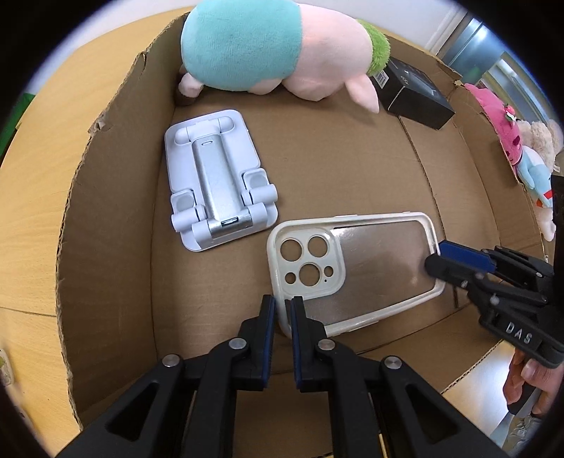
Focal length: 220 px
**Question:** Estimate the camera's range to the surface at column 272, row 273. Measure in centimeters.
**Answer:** Approximately 13.5 centimeters.

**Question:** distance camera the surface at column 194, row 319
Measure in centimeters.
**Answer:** Approximately 12.6 centimeters.

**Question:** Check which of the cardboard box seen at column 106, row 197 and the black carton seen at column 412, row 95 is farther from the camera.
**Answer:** The black carton.

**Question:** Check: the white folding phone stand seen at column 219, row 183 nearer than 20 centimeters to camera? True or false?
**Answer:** True.

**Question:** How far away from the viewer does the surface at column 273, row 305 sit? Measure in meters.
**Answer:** Approximately 0.107 meters.

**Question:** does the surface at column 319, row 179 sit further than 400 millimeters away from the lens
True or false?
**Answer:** False.

